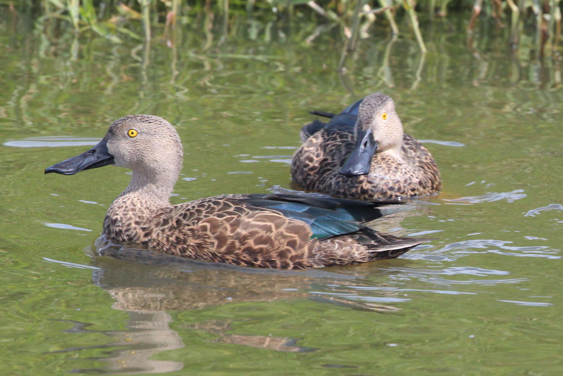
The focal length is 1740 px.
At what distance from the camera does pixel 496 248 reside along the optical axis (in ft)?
41.0

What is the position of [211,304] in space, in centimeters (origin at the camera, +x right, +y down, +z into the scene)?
(-42, 69, 1041)

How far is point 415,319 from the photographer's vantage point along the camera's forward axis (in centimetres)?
991

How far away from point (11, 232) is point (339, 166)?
453cm

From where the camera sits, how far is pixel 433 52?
90.3ft

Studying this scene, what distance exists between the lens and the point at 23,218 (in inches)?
535

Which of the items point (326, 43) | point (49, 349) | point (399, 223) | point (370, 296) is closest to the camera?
point (49, 349)

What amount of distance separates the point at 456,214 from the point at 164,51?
490 inches

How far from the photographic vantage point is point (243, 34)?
1144 inches

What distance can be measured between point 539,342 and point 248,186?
6886 mm

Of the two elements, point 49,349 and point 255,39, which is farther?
point 255,39

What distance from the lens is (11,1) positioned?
102 ft

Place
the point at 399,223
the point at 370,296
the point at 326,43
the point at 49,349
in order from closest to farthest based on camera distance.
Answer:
the point at 49,349, the point at 370,296, the point at 399,223, the point at 326,43

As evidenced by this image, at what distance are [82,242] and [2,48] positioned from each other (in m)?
13.1

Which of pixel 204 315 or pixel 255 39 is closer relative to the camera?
pixel 204 315

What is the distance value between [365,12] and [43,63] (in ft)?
15.1

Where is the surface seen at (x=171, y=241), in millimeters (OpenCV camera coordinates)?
(-776, 372, 12227)

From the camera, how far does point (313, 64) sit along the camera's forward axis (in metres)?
25.4

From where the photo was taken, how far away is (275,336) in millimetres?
9375

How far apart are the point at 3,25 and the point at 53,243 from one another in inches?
647

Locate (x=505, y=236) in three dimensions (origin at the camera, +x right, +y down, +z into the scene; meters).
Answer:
(1.67, 0.36, 13.02)

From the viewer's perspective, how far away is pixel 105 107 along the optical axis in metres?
20.4

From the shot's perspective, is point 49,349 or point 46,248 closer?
point 49,349
